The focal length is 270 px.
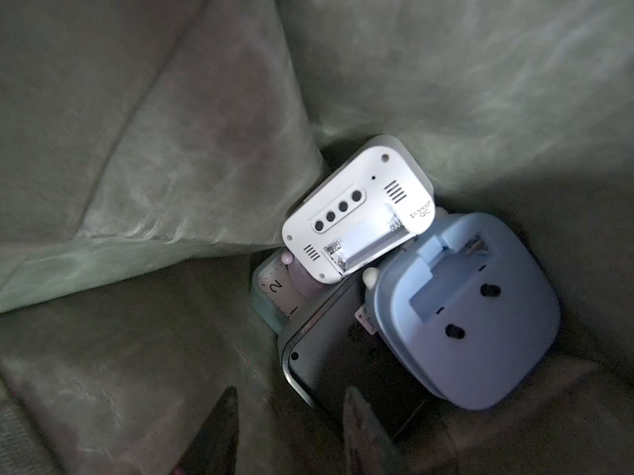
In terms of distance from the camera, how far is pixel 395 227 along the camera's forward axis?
16.8cm

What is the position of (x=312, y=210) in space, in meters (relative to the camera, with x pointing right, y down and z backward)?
(-0.004, -0.016, -0.175)

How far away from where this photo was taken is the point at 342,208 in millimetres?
171

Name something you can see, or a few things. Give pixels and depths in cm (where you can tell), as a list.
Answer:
- white alarm clock (356,214): 17.0 cm
- numbered dial (277,291)
- pale blue clock (466,316)
- dark-screened clock (335,365)

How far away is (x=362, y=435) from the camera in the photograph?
0.072 metres

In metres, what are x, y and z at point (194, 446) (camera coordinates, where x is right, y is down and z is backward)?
(-0.031, 0.049, -0.063)

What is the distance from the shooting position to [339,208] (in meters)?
0.172

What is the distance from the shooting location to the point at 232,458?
80 millimetres

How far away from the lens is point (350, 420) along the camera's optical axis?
8.3 cm

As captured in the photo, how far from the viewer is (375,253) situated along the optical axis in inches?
6.84

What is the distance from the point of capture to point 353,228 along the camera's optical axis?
0.569 ft
